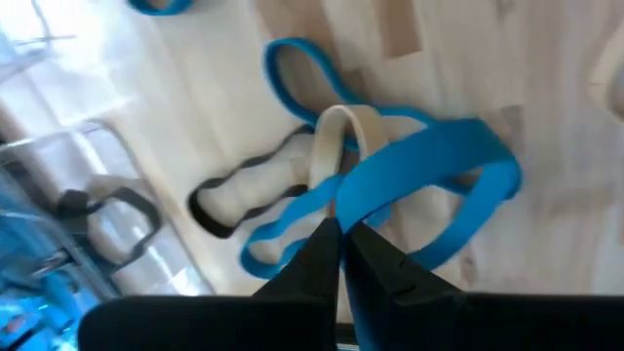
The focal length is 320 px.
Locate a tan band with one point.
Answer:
(336, 137)

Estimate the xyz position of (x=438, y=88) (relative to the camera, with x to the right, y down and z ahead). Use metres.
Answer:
(0.068, -0.049, 0.172)

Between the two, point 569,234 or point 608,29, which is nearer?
point 608,29

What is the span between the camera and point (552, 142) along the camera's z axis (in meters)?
0.167

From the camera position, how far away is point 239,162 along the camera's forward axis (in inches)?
9.47

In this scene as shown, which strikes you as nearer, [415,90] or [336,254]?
[336,254]

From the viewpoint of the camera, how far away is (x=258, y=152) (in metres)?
0.231

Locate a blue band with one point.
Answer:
[429,185]

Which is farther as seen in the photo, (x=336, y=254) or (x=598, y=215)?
(x=598, y=215)

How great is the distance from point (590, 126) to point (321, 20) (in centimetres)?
15.0

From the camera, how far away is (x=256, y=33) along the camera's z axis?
188mm

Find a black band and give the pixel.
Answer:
(219, 199)

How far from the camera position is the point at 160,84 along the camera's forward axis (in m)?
0.228

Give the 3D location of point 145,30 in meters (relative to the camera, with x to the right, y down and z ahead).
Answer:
(-0.113, -0.099, 0.211)

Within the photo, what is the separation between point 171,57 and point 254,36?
6.7cm

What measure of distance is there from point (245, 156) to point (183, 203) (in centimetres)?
9.1

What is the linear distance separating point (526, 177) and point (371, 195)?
136 mm

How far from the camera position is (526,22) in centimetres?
14.6

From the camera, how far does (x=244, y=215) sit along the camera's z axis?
26.4cm

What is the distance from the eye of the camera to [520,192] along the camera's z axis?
0.608 ft
